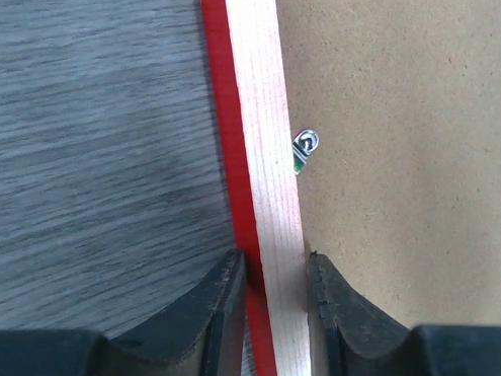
the small metal clip @ (307,141) lateral position vs fingertips (millimetres) ... right: 11
TCP advance needed to reach the small metal clip @ (307,141) (millimetres) ... 31
